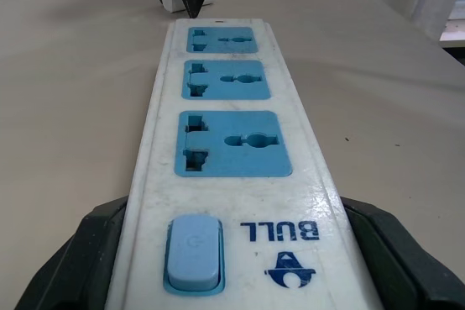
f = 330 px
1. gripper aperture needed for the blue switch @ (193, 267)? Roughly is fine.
about 1 centimetre
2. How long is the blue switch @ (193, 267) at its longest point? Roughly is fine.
about 2 centimetres
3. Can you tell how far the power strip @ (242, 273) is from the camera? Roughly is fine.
about 7 centimetres
